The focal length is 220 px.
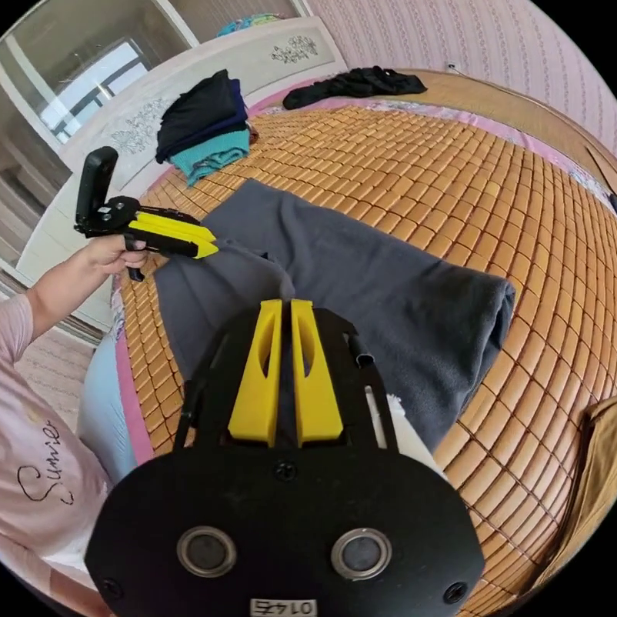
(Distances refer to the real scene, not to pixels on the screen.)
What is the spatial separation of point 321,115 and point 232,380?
0.721 metres

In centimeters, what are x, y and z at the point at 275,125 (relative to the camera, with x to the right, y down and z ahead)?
(-9.6, -59.8, 55.2)

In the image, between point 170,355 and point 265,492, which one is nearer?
point 265,492

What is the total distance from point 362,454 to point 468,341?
14.2 cm

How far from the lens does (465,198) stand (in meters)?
0.215

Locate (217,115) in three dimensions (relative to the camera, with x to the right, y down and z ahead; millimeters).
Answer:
(-217, -485, 379)

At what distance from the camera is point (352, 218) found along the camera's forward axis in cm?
24.7

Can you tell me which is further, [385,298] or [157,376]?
[157,376]

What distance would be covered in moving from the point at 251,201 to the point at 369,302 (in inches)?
10.38

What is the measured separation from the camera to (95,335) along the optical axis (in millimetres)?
1116

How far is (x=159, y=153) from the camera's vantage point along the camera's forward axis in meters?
0.426

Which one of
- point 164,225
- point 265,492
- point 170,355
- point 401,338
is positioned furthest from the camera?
point 170,355

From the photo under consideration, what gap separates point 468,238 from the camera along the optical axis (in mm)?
193

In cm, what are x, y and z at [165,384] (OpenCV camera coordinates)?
(-17.8, 9.7, 22.5)

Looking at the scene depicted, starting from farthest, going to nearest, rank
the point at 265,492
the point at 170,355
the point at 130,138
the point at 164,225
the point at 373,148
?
the point at 130,138
the point at 373,148
the point at 170,355
the point at 164,225
the point at 265,492

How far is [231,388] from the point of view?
0.068 metres

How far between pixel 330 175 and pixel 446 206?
193 millimetres

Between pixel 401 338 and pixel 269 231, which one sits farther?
pixel 269 231

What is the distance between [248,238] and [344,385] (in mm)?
264

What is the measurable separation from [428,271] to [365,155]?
265mm

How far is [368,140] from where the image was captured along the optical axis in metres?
0.337

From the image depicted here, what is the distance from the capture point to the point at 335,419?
2.47 inches

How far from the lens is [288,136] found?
0.452m
